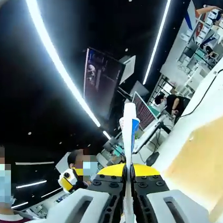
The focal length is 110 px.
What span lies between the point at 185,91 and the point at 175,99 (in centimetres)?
137.8

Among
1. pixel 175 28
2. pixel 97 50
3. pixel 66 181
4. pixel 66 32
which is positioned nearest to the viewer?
pixel 66 181

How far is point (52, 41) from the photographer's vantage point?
1268mm

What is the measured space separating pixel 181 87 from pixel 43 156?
555.5 cm

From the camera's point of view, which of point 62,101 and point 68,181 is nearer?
point 68,181

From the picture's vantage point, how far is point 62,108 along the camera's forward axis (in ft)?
9.223

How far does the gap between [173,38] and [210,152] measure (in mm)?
5705

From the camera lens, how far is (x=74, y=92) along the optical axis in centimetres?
247.6

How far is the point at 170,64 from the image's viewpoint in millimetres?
4634

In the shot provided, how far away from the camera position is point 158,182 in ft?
0.200

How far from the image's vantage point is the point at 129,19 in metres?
2.097

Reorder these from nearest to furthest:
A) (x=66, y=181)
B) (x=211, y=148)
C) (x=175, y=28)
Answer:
1. (x=211, y=148)
2. (x=66, y=181)
3. (x=175, y=28)

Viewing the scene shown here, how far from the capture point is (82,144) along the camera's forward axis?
5013mm

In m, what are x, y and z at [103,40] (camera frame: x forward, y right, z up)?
(2.256, -0.253, 1.700)

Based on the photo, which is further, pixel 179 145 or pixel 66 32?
pixel 66 32

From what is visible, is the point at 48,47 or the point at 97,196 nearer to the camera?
the point at 97,196

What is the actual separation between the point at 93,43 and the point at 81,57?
16.97 inches

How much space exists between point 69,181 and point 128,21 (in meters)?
3.204

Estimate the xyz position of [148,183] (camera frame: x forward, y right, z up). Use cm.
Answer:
(6.4, 2.5, -5.2)

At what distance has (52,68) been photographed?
1.883 meters

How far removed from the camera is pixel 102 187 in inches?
2.53

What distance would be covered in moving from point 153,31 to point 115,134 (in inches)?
205.04

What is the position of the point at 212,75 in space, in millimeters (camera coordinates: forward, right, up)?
(529, 741, 286)
